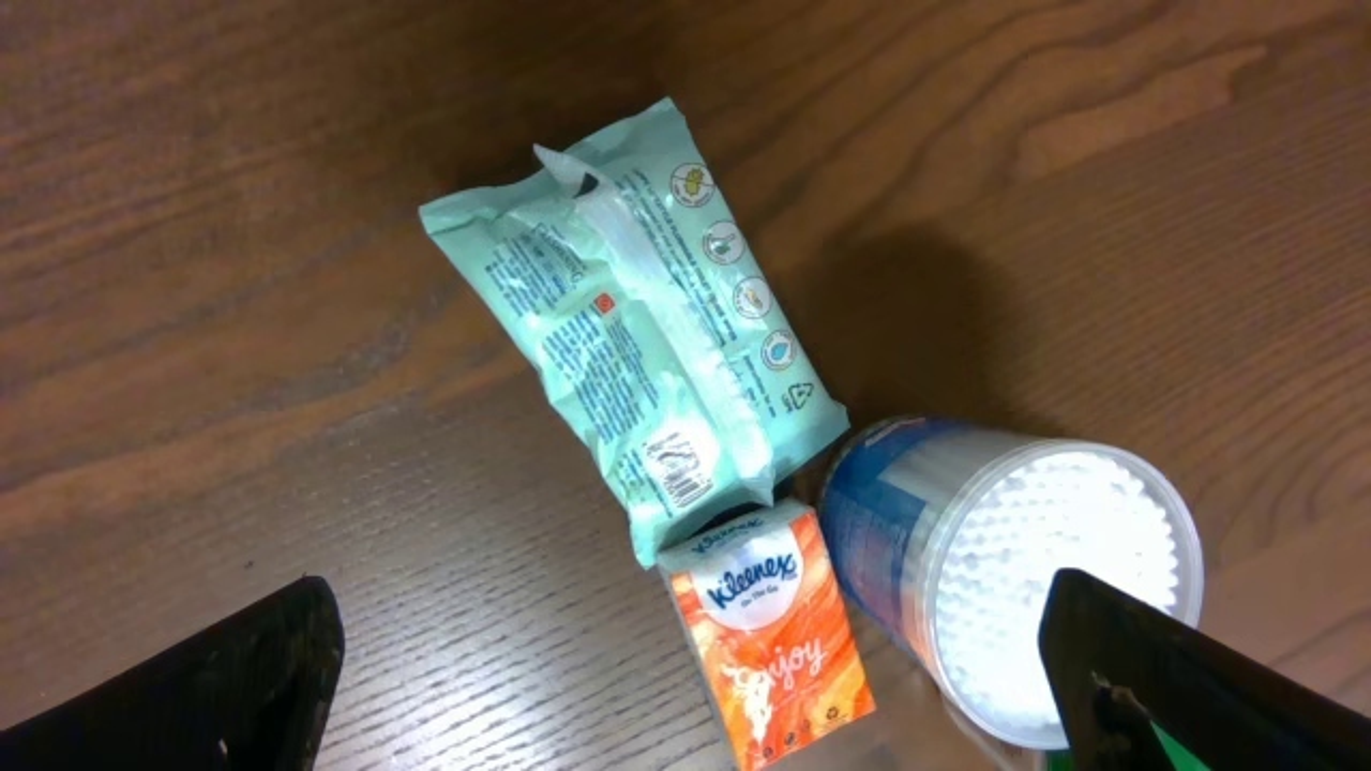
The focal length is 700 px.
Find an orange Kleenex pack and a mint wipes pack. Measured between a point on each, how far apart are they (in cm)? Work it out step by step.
Orange Kleenex pack: pixel (765, 622), depth ≈ 21.5 cm
Mint wipes pack: pixel (633, 322), depth ≈ 20.9 cm
Offset in the image plane ≈ 10.1 cm
Depth offset = 21.5 - 20.9 = 0.6 cm
Total distance = √(offset in the image plane² + depth offset²) = √(10.1² + 0.6²) = 10.1 cm
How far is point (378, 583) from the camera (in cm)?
22.1
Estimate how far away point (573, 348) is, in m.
0.205
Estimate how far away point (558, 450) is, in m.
0.229
